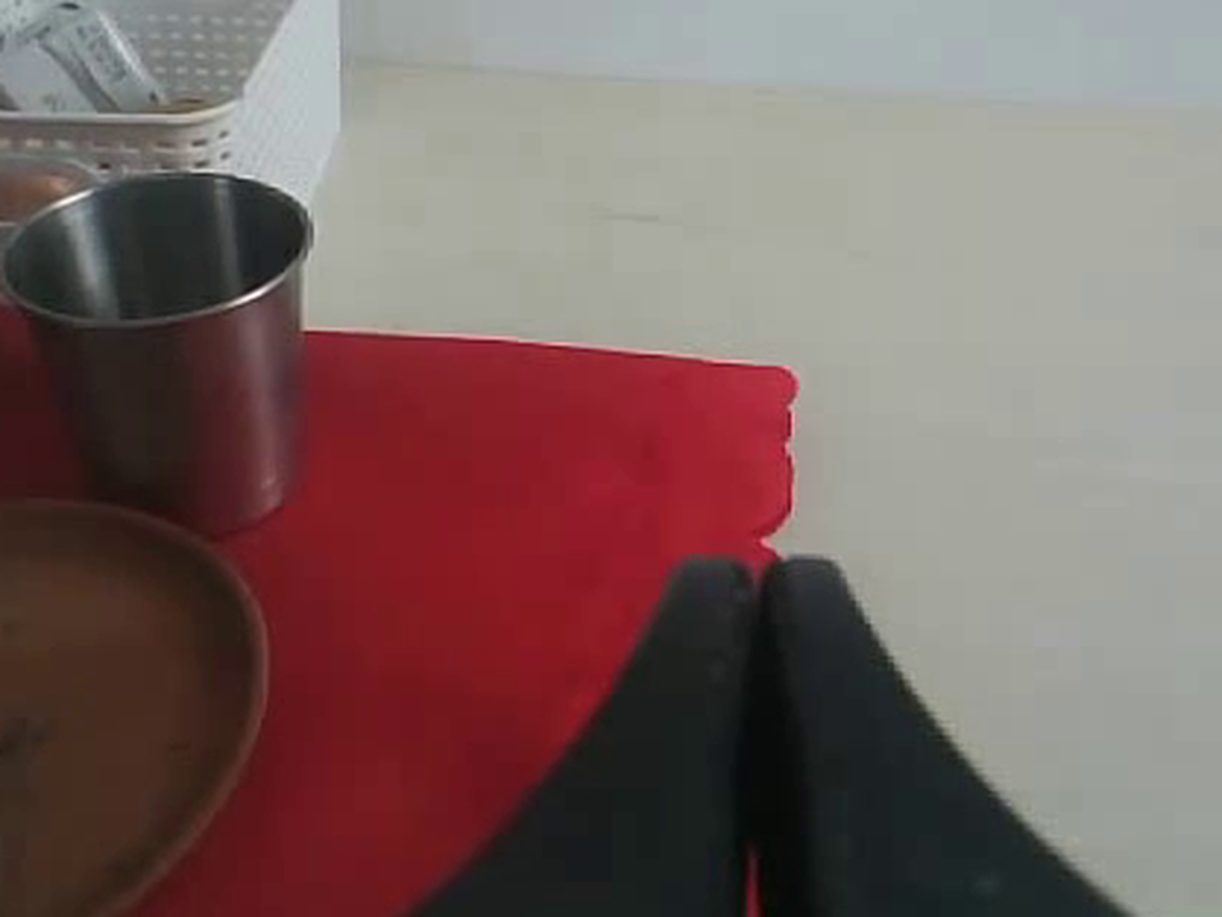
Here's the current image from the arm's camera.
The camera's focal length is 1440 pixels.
Q1. wondering how long the steel cup seen at [171, 335] is
Give it in cm.
A1. Approx. 9.3 cm

Q2. Say the depth of the white lattice basket seen at [279, 86]. Give it in cm.
A2. Approx. 50.2 cm

